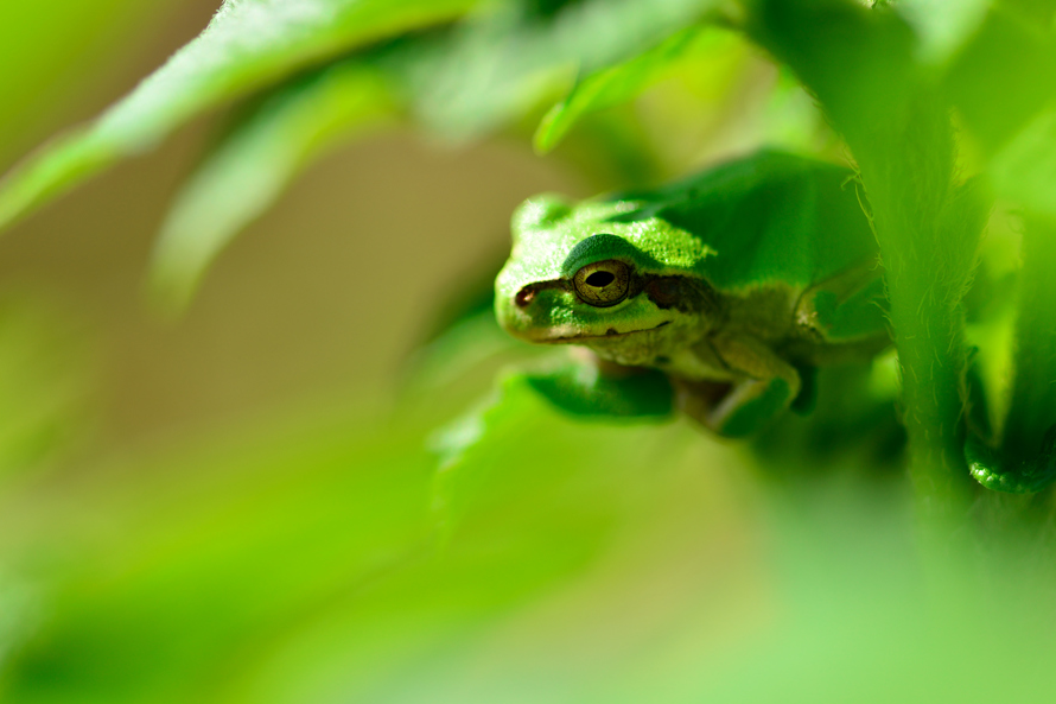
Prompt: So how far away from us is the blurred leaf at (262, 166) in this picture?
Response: 12.4 cm.

